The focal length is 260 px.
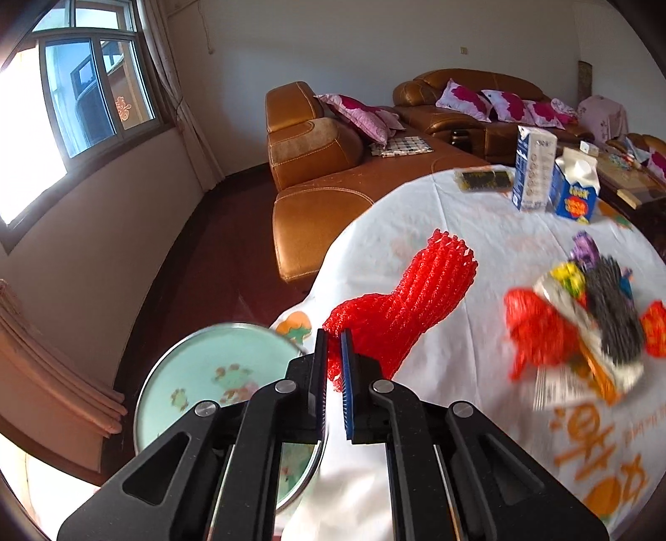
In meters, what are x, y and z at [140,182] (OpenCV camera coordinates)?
(-1.263, -0.581, 1.274)

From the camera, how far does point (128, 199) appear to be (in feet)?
3.77

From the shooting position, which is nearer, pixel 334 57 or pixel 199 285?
pixel 199 285

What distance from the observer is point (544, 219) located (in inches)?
11.69

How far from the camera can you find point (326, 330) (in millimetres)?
125

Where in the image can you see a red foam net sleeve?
(412,300)

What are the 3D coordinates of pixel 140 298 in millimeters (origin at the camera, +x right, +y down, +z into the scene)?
(-1092, 153, 1165)

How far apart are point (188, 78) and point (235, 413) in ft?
9.26

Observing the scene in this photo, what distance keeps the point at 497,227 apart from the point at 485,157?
6.122 feet

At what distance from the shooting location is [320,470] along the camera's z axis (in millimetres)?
149

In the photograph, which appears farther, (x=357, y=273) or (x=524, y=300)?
(x=357, y=273)

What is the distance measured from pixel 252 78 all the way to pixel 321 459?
2.70m

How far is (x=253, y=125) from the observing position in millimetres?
2166

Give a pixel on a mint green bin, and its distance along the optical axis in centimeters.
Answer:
(207, 375), 29.8 centimeters

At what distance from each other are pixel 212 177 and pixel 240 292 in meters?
1.50

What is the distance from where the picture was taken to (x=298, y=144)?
3.458ft

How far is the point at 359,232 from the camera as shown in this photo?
0.34 m

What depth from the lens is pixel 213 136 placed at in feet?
6.95

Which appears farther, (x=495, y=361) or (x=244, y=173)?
(x=244, y=173)
